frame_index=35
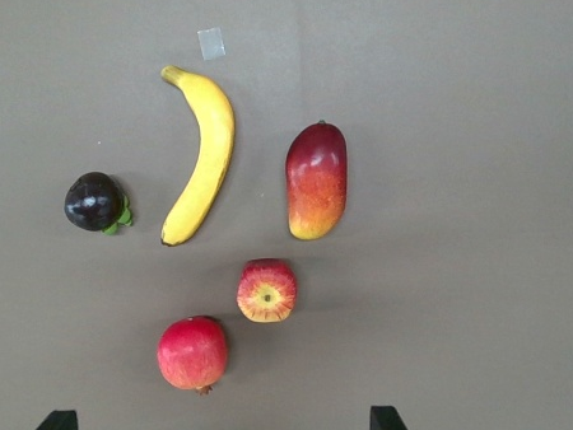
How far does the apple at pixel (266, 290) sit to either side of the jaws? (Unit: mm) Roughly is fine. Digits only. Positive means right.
18

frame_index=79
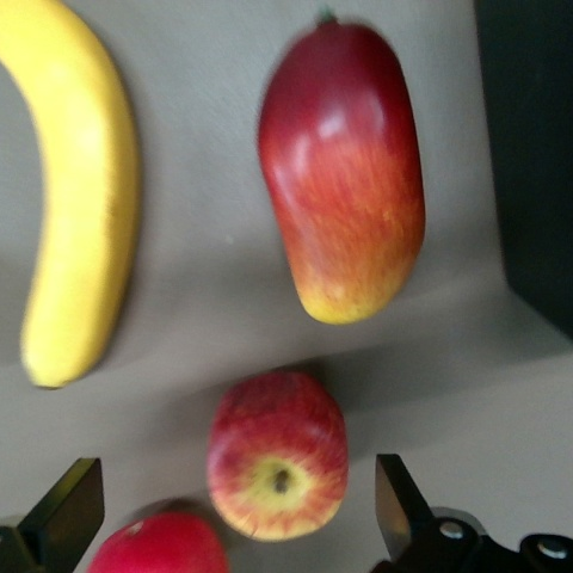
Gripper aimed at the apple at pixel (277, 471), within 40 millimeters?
yep

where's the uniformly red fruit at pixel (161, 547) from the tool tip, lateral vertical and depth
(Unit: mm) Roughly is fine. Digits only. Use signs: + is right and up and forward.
-46, -74, 64

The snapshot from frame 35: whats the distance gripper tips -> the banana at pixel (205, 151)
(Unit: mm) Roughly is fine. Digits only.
380

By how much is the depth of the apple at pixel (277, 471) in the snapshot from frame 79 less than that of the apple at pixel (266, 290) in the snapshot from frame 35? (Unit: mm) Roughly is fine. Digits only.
313

